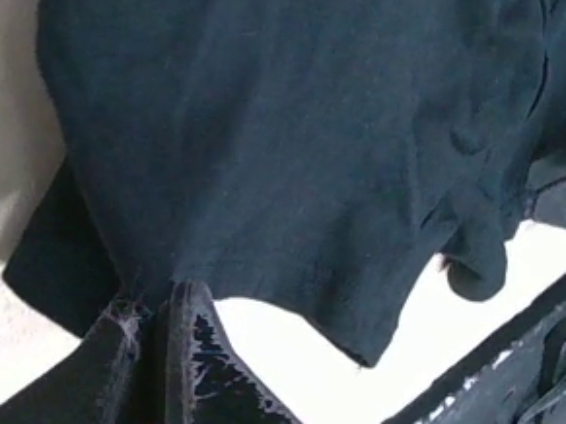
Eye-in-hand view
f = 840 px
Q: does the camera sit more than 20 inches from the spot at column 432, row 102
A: no
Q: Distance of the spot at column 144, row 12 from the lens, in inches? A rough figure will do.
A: 6
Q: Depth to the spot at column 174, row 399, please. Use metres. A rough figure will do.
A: 0.09
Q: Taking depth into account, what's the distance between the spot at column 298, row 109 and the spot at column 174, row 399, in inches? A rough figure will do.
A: 5
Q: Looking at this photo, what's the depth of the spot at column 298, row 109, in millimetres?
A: 209
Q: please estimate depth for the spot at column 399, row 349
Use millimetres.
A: 332
